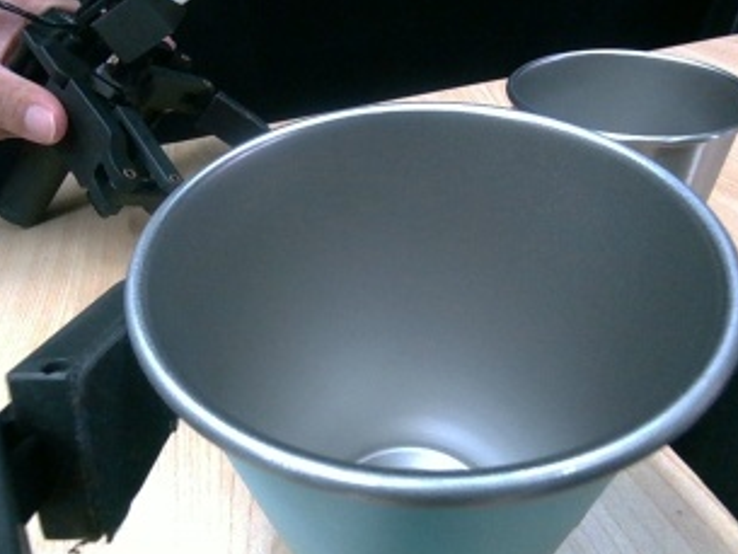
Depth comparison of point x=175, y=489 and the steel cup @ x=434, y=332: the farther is point x=175, y=489.
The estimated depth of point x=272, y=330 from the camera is 108 mm.
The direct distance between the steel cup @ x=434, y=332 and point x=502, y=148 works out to 50 mm.
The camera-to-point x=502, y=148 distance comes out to 102 mm.
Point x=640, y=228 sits 87 mm from the camera.
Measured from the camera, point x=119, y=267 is 256 mm away.
